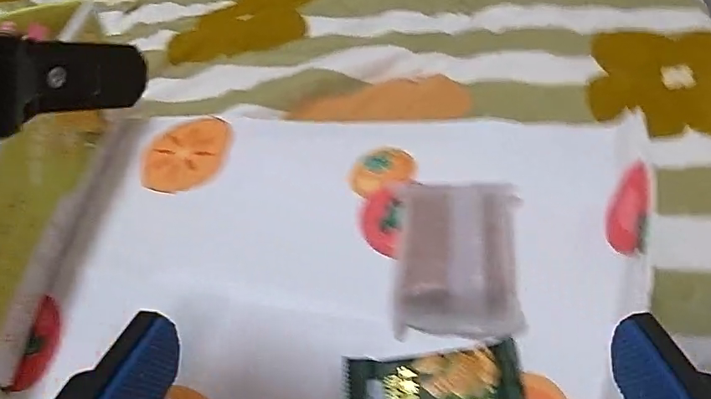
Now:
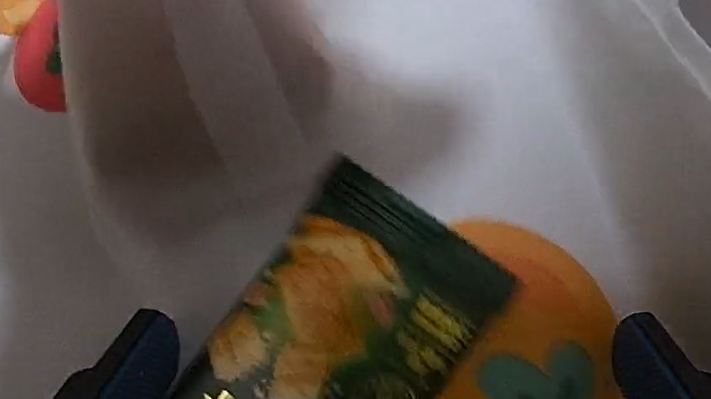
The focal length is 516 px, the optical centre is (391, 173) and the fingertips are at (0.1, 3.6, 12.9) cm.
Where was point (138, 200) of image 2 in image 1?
[412, 313]
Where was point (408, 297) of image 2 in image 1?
[489, 392]
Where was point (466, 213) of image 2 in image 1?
[537, 373]
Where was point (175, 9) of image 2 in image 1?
[456, 243]
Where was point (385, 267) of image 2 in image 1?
[494, 376]
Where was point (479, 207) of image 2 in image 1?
[545, 373]
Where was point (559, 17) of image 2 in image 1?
[622, 301]
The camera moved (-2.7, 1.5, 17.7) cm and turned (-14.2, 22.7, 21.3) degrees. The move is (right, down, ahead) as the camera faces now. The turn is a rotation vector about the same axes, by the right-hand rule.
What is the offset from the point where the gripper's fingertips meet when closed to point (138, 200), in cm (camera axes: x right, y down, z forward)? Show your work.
Same point in image 1: (412, 313)
Lens distortion: too large to triangulate
Estimated depth: about 11.7 cm
Right of the camera: about -6.3 cm
Down from the camera: about 0.7 cm
From the fingertips = (right, down, depth) - fingertips = (-6.3, 0.7, 11.7) - (0.1, 3.6, 12.9) = (-6.4, -2.9, -1.2) cm
Between the fingers? no
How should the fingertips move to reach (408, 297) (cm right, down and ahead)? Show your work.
Same point in image 1: (489, 392)
Lens distortion: too large to triangulate
Estimated depth: about 11.3 cm
Right of the camera = (x - centre x) * depth / focal length = (408 - 391) * 11.3 / 516 = 0.4 cm
Down from the camera = (y - centre y) * depth / focal length = (297 - 173) * 11.3 / 516 = 2.7 cm
From the fingertips = (right, down, depth) - fingertips = (0.4, 2.7, 11.3) - (0.1, 3.6, 12.9) = (0.3, -0.9, -1.6) cm
Between the fingers? maybe
